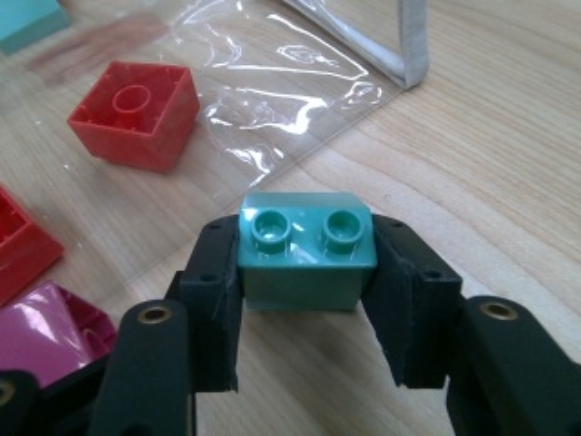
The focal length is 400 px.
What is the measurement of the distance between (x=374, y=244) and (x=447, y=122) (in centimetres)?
8.4

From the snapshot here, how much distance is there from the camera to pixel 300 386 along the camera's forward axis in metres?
0.106

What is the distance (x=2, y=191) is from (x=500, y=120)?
168 millimetres

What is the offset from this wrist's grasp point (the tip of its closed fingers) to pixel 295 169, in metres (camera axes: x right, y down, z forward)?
(-0.001, -0.026, 0.027)

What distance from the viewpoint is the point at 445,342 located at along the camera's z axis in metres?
0.073

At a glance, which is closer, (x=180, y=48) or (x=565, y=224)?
(x=565, y=224)

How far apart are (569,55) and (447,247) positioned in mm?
105

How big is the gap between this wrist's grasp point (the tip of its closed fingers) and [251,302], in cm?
2.4

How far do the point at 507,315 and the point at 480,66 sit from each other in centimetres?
12.9

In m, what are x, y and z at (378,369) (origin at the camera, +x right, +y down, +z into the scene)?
(0.024, 0.041, 0.108)

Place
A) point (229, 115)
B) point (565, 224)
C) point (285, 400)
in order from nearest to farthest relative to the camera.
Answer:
point (285, 400) < point (565, 224) < point (229, 115)

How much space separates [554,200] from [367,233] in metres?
0.082

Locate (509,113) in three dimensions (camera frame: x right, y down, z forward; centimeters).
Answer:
(8.1, -3.9, 15.1)

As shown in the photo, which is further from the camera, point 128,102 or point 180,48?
point 180,48

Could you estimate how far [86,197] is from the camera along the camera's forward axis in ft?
0.445

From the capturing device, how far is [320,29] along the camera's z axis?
0.175 metres

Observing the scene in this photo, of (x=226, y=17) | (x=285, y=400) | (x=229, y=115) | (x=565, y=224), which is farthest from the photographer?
(x=226, y=17)

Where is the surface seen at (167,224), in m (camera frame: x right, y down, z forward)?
(-0.041, 0.002, 0.130)

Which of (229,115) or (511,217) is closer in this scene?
(511,217)

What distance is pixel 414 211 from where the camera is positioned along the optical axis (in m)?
0.131

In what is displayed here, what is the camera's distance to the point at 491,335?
2.42 inches

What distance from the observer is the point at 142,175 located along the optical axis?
0.457 feet

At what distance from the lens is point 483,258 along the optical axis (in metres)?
0.123

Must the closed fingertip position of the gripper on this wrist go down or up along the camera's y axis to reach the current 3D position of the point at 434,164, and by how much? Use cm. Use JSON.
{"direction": "up", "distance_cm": 2.7}

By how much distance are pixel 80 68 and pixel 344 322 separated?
0.153 meters

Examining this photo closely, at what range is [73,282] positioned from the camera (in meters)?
0.121

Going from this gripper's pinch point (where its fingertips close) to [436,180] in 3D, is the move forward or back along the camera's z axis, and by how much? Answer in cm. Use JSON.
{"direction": "forward", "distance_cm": 2.4}
